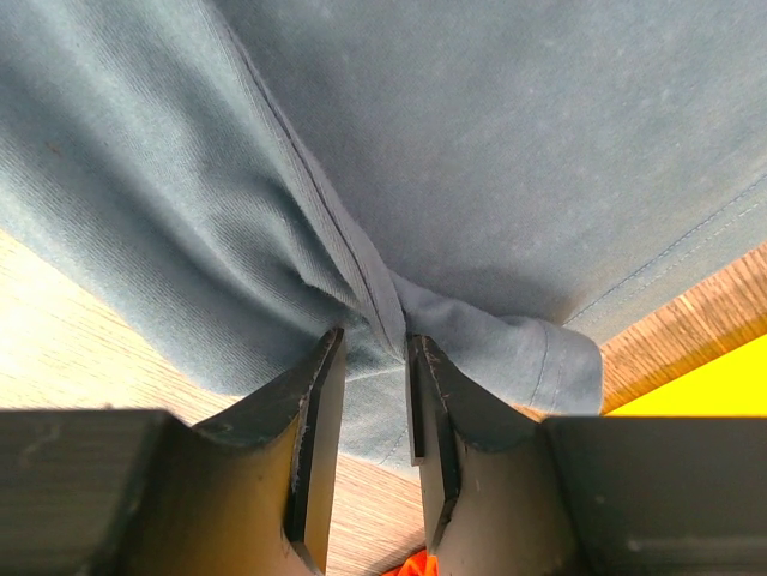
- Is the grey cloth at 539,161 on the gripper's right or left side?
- Right.
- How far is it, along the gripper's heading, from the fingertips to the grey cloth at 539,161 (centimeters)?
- 2.9 cm.
